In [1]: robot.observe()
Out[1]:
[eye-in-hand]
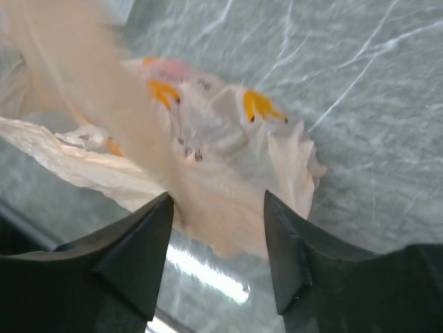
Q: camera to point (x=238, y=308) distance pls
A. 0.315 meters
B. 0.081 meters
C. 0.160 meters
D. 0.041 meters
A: A
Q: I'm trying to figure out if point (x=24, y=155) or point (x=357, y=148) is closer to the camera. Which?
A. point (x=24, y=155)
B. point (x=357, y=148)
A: B
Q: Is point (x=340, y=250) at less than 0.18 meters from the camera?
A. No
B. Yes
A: B
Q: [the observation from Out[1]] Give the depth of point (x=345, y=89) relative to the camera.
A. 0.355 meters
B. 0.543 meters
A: A
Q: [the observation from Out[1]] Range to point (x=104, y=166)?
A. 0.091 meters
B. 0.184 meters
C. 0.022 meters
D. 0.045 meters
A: B
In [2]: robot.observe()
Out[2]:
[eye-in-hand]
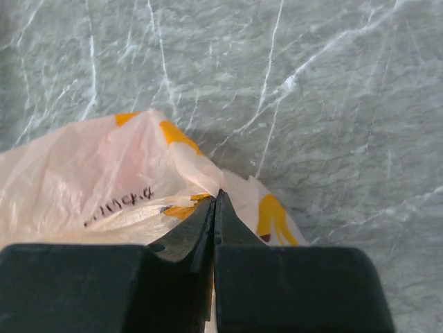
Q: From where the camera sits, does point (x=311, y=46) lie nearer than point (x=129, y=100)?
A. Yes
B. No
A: A
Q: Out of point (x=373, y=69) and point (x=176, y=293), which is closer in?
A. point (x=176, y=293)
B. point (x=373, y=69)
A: A
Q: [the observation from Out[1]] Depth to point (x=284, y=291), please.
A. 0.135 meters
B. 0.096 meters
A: B
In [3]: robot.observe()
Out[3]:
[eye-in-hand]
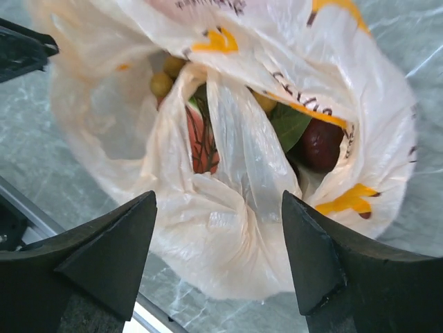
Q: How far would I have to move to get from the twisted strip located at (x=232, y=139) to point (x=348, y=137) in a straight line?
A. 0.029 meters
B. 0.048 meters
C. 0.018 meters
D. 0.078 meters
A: D
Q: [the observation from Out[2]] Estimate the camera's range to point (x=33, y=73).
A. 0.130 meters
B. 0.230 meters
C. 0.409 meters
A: C
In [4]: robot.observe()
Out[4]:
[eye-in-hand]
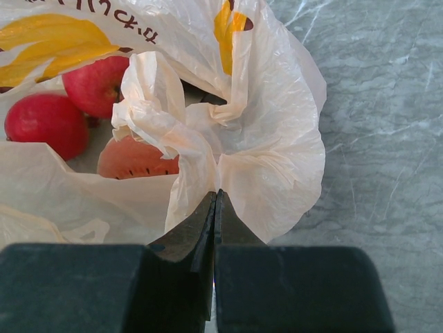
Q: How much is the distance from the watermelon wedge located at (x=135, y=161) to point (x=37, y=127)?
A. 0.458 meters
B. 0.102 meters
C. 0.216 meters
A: B
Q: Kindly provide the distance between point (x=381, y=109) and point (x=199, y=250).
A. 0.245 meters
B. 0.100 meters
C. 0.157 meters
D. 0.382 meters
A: A
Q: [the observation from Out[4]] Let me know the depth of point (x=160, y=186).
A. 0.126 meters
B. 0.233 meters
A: B
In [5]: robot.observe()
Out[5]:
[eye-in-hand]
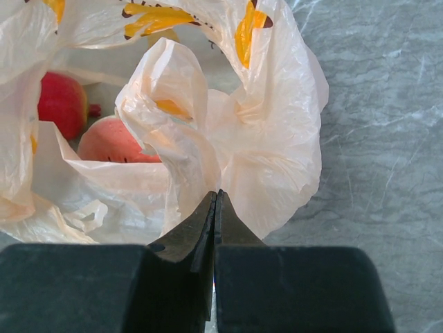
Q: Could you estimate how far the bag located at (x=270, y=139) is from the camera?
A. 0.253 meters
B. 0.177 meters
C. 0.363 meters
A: B
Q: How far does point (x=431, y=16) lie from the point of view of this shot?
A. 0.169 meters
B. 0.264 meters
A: B
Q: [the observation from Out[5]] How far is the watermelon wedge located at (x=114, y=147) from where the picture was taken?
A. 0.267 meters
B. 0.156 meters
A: A
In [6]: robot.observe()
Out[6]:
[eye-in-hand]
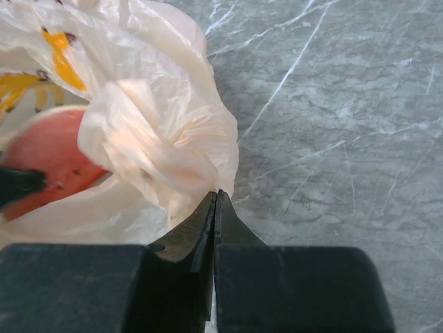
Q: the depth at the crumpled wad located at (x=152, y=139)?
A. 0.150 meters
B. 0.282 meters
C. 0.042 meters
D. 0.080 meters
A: A
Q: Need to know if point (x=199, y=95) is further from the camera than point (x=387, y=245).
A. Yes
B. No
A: B
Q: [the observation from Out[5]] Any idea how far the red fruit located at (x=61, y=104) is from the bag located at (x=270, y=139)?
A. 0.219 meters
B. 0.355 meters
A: A
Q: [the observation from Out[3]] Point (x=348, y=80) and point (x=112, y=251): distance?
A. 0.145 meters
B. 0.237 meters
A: A
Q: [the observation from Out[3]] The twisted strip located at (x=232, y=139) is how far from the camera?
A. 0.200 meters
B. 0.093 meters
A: A
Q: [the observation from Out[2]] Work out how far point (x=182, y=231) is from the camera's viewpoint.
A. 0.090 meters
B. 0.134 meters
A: A
